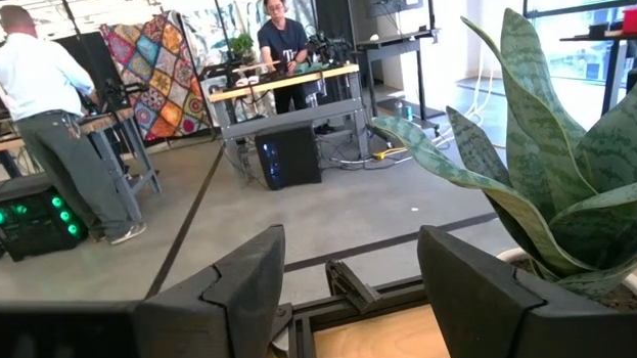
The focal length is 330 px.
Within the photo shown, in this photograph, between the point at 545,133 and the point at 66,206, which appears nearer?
the point at 545,133

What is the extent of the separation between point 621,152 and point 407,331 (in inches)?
7.89

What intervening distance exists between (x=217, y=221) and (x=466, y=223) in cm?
183.9

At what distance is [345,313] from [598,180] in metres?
0.219

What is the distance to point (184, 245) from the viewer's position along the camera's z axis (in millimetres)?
2415

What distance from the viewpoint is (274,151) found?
2883 millimetres

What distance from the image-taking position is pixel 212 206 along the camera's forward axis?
116.17 inches

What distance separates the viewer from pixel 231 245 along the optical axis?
7.484 feet

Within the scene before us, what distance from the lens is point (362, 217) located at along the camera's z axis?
2259mm

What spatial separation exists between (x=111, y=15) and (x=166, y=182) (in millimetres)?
2615

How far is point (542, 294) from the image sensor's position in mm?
61

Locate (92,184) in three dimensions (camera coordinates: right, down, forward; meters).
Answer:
(-1.651, 0.042, 2.425)

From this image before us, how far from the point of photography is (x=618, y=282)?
164mm

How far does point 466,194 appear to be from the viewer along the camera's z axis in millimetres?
2240

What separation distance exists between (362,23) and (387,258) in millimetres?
2091

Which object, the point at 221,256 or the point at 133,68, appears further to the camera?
the point at 133,68

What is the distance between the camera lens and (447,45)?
4.470m

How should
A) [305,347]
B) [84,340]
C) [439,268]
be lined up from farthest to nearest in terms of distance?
[305,347]
[439,268]
[84,340]

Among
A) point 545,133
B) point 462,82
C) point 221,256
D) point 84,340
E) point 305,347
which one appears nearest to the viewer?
point 84,340

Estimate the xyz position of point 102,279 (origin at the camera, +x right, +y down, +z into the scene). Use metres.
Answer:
(-1.449, 0.677, 2.215)

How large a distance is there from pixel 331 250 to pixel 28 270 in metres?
2.359

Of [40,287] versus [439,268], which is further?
[40,287]

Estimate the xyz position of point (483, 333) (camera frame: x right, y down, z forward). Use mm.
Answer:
(35, 33, 69)
